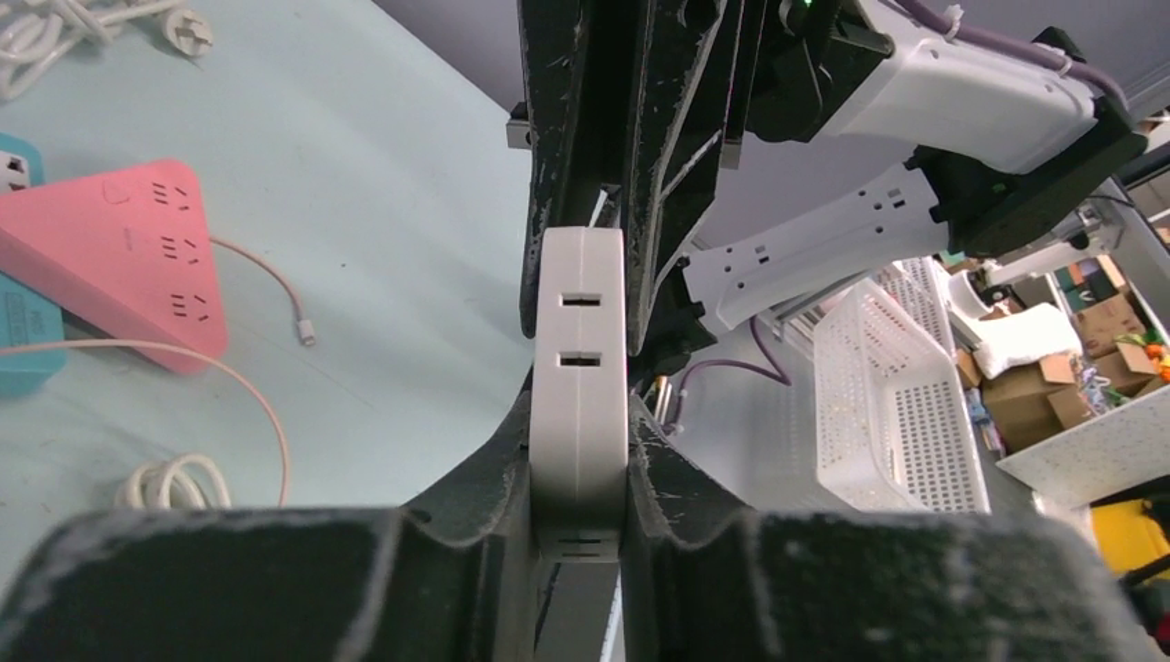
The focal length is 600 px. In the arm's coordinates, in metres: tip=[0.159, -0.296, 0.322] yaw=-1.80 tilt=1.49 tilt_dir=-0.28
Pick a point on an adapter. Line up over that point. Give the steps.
Adapter: at (31, 313)
Where the gripper would land: (295, 604)
Offset right in the picture ≈ -0.181 m
Offset up in the picture ≈ 0.123 m
Picture right, in the arm's axes = (cos(yaw), sin(yaw)) = (cos(-1.80), sin(-1.80)) = (-0.227, -0.974)
Picture up, in the arm's axes = (-sin(yaw), cos(yaw)) = (0.974, -0.227)
Move = offset right × picture right + offset up × picture up = -0.181 × (-0.227, -0.974) + 0.123 × (0.974, -0.227) = (0.161, 0.148) m
Target = tip + move = (0.159, -0.296) + (0.161, 0.148) = (0.320, -0.148) m
Distance to move = √(0.161² + 0.148²) = 0.219 m
Already lined up (within 0.02 m)? 0.219 ≥ 0.02, so no
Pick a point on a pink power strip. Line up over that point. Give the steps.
Pink power strip: at (104, 233)
Where the gripper would land: (295, 604)
Offset right in the picture ≈ -0.168 m
Offset up in the picture ≈ 0.175 m
Picture right, in the arm's axes = (cos(yaw), sin(yaw)) = (cos(-1.80), sin(-1.80)) = (-0.227, -0.974)
Picture up, in the arm's axes = (-sin(yaw), cos(yaw)) = (0.974, -0.227)
Move = offset right × picture right + offset up × picture up = -0.168 × (-0.227, -0.974) + 0.175 × (0.974, -0.227) = (0.209, 0.124) m
Target = tip + move = (0.159, -0.296) + (0.209, 0.124) = (0.368, -0.172) m
Distance to move = √(0.209² + 0.124²) = 0.243 m
Already lined up (within 0.02 m)? 0.243 ≥ 0.02, so no
